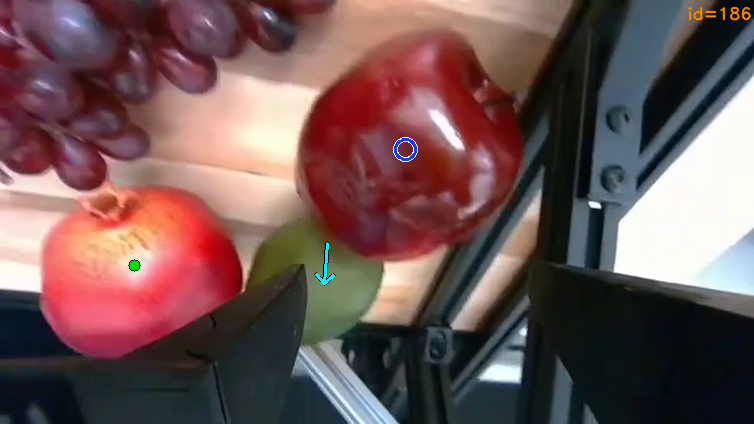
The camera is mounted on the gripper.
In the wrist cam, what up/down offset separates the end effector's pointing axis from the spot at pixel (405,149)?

Up 3.2 cm

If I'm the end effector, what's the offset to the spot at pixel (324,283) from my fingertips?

Left 3.8 cm, down 3.6 cm, forward 5.7 cm

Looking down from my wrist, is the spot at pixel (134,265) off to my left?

Yes

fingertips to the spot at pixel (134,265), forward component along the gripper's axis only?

3.8 cm

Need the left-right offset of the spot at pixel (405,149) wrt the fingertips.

Left 0.3 cm

